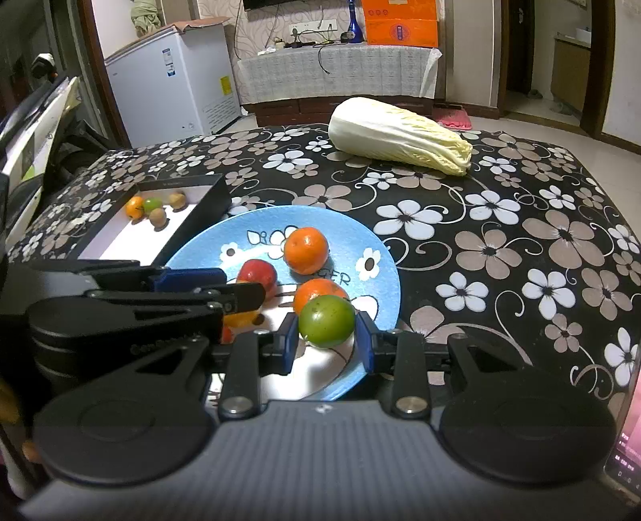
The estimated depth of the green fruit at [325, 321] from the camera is 5.4 in.
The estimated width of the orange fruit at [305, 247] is 1.5 in.
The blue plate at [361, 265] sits 9.8 in from the camera.
